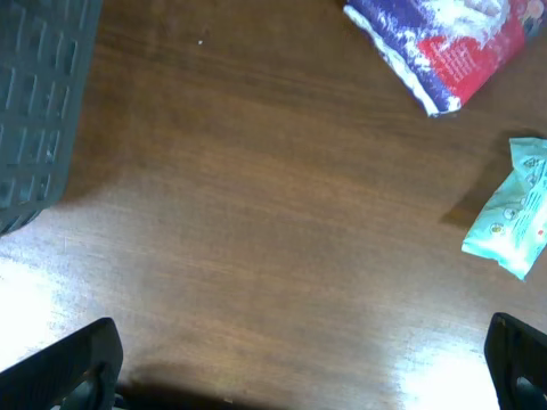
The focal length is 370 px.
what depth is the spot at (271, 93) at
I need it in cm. The spot at (271, 93) appears at a camera distance of 34.9 cm.
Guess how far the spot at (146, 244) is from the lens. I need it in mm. In this image, the depth of the spot at (146, 244) is roughly 372 mm.
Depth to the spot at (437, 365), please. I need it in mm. The range from the camera to the spot at (437, 365) is 365 mm.
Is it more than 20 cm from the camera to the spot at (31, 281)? Yep
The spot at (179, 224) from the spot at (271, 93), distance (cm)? The distance of the spot at (179, 224) from the spot at (271, 93) is about 15.4 cm.
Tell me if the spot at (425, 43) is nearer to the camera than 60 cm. Yep
